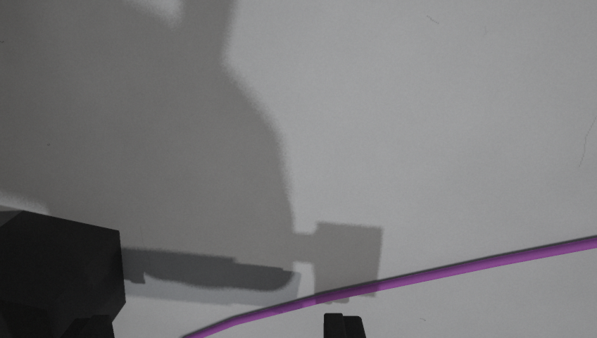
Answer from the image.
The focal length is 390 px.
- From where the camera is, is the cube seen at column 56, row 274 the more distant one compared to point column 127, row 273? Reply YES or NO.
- NO
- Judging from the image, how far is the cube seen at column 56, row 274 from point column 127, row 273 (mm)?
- About 40mm.
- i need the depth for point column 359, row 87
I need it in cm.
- 12.5cm or so.
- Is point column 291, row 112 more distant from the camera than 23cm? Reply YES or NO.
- NO
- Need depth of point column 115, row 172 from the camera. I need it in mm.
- 154mm from the camera.
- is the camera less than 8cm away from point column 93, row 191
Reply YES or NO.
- NO
